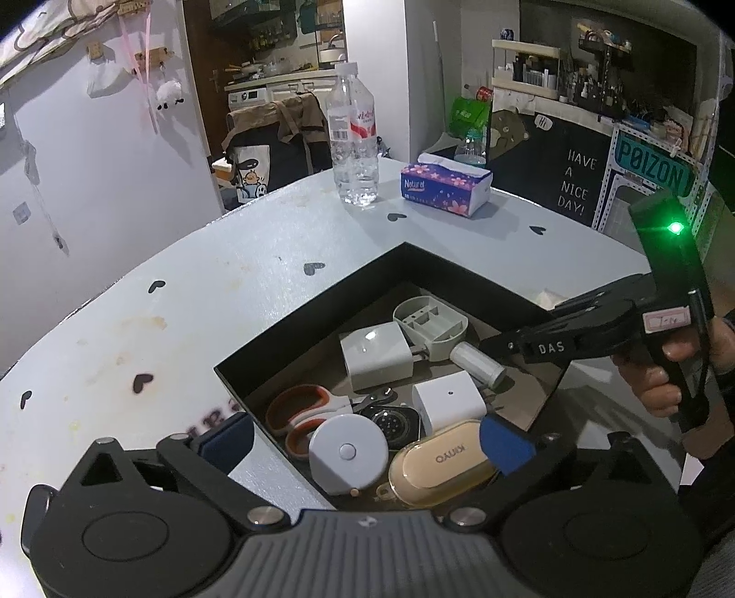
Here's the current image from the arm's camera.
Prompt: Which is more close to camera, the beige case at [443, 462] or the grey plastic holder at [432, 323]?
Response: The beige case

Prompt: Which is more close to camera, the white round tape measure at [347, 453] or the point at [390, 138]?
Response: The white round tape measure at [347, 453]

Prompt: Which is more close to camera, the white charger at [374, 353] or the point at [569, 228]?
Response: The white charger at [374, 353]

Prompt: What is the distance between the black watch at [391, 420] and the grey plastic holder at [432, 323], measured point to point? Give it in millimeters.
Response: 102 millimetres

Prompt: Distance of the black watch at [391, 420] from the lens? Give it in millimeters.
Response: 235 millimetres

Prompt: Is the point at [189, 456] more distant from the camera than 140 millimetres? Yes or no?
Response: No

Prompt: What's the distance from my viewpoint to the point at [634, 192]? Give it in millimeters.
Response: 958 millimetres

